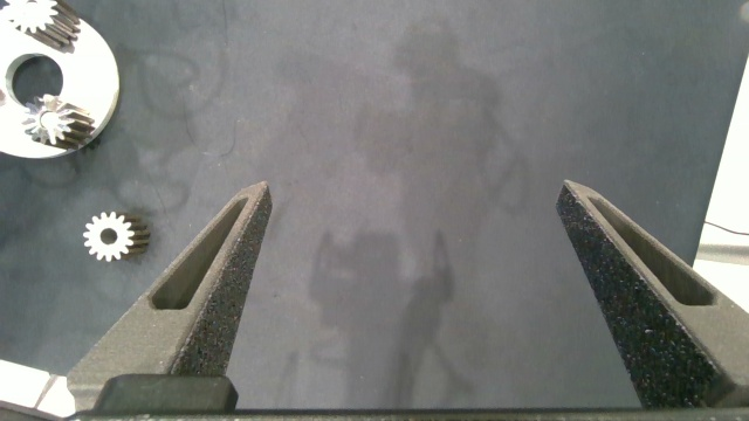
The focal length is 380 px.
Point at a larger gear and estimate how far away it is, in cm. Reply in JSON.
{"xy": [42, 18], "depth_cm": 31.5}
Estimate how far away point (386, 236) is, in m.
0.353
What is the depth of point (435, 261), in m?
0.354
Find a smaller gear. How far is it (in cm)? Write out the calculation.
Pixel: (118, 234)
Endpoints: (113, 212), (119, 259)
Size in pixels = sqrt((119 - 113)**2 + (259 - 212)**2) = 47 px
Actual size ~ 4.1 cm
Distance = focal length * actual size / size in pixels = 380 * 4.1 / 47 = 33.1 cm
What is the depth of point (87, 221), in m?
0.345
